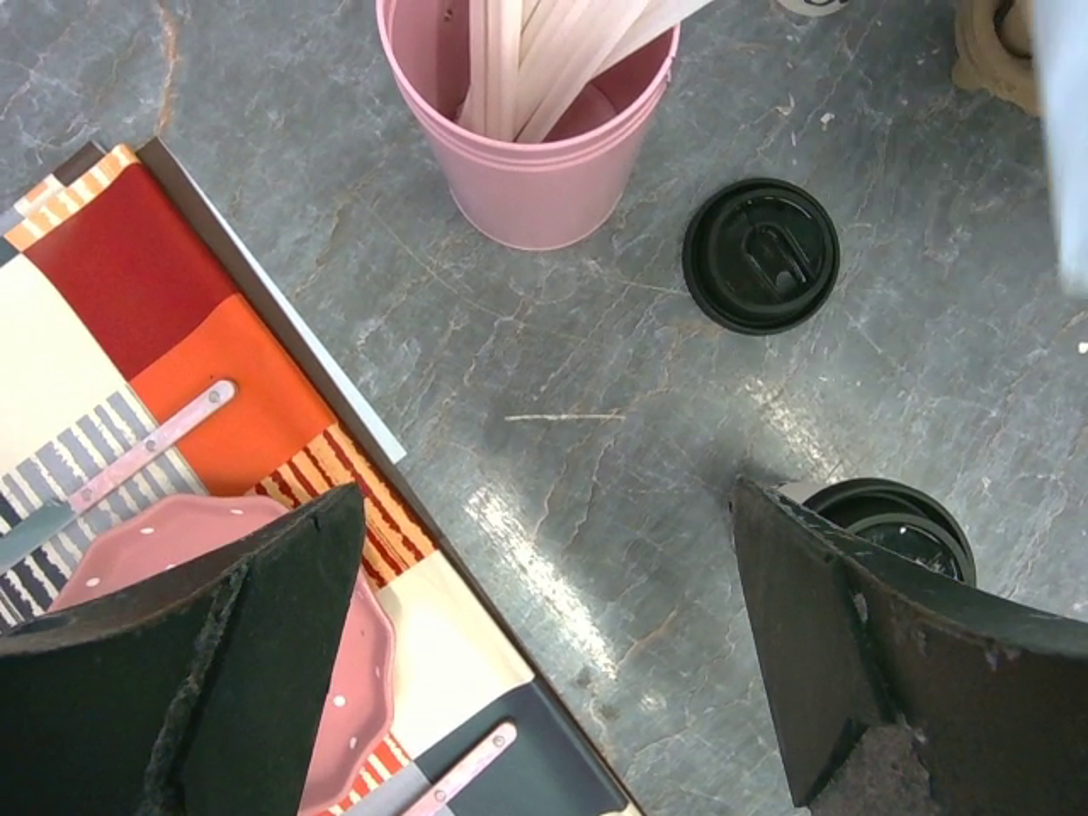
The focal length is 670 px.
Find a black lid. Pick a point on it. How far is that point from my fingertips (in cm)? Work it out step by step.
Where the fingertips would meet: at (546, 493), depth ≈ 14.9 cm
Black lid: at (760, 245), depth ≈ 36.9 cm
Ahead = object depth - fingertip depth = 36.9 - 14.9 = 22.0 cm
Right of the fingertips ≈ 11.7 cm
Down from the fingertips ≈ -11.0 cm
Straight-line distance = √(ahead² + right² + down²) = √(22.0² + 11.7² + (-11.0)²) = 27.2 cm
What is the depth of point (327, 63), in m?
0.383
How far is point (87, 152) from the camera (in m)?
0.375
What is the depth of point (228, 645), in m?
0.087
